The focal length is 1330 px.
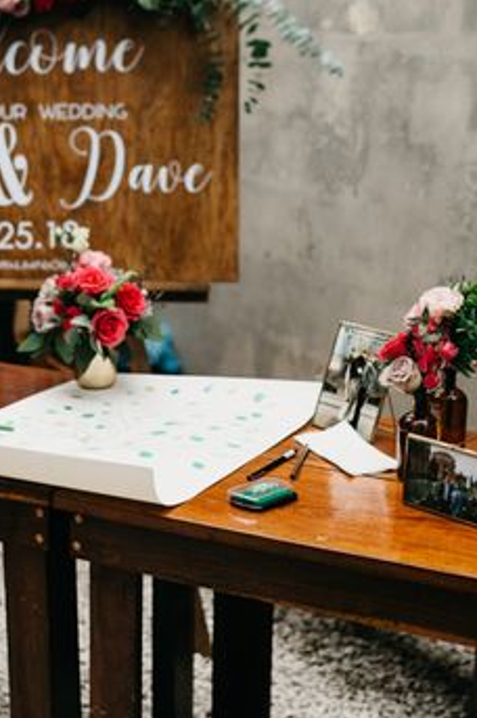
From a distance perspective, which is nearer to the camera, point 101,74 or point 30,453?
point 30,453

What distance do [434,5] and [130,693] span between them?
2.44 metres

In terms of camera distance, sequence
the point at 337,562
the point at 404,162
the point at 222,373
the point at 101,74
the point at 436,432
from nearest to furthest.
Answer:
1. the point at 337,562
2. the point at 436,432
3. the point at 101,74
4. the point at 404,162
5. the point at 222,373

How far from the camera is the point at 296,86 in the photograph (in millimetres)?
4508

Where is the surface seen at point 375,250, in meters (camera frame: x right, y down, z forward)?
(0.44, -0.35, 4.32)

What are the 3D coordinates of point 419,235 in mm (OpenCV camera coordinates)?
(561, -385, 4158)

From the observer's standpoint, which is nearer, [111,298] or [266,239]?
[111,298]

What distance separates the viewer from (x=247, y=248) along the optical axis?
4.78 meters

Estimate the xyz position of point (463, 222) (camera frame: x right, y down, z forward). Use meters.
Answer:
(0.67, -0.41, 4.01)

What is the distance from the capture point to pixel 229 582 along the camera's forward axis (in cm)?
219

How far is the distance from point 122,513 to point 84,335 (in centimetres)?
62

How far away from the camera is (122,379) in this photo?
2932 mm

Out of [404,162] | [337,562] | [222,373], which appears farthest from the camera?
[222,373]

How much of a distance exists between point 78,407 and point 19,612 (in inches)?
18.6

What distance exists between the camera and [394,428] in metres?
2.70

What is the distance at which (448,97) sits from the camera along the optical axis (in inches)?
157

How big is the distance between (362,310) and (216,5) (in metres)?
1.40

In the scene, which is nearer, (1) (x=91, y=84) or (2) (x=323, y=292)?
(1) (x=91, y=84)

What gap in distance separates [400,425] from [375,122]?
1960mm

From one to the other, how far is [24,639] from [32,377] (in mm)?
723

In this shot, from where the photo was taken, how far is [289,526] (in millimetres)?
2130

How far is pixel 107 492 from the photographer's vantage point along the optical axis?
223 centimetres

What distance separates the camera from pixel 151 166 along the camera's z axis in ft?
11.0
